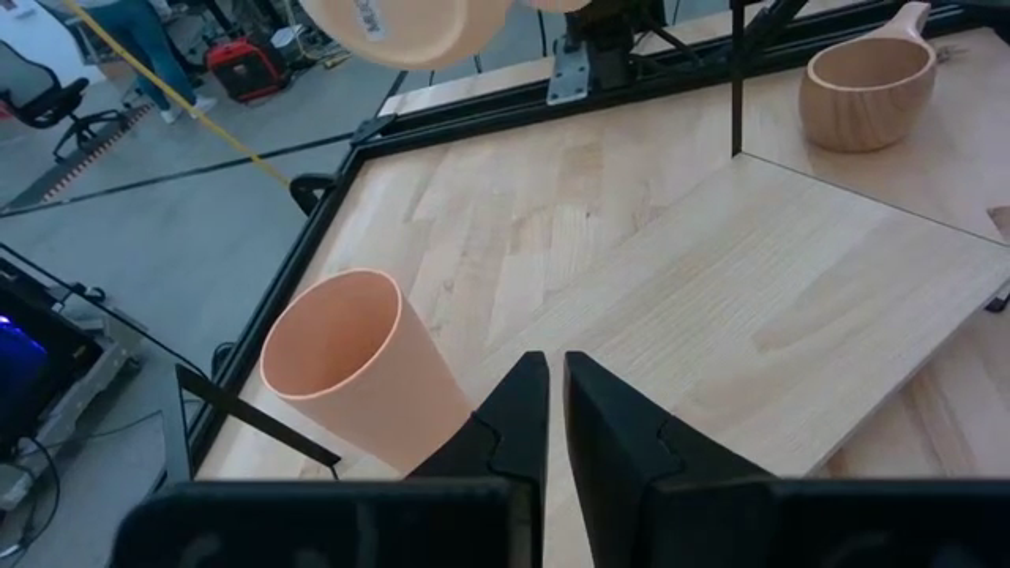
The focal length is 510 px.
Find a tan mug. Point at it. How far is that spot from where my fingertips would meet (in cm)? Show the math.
Where the fingertips would meet: at (556, 378), depth ≈ 11.0 cm
Tan mug: at (889, 63), depth ≈ 42.9 cm
Ahead = object depth - fingertip depth = 42.9 - 11.0 = 31.9 cm
Right of the fingertips ≈ 31.3 cm
Down from the fingertips ≈ -21.0 cm
Distance = sqrt(ahead^2 + right^2 + down^2) = sqrt(31.9^2 + 31.3^2 + (-21.0)^2) = 49.4 cm
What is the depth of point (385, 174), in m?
0.687
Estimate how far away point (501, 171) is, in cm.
60.4
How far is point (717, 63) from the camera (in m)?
0.573
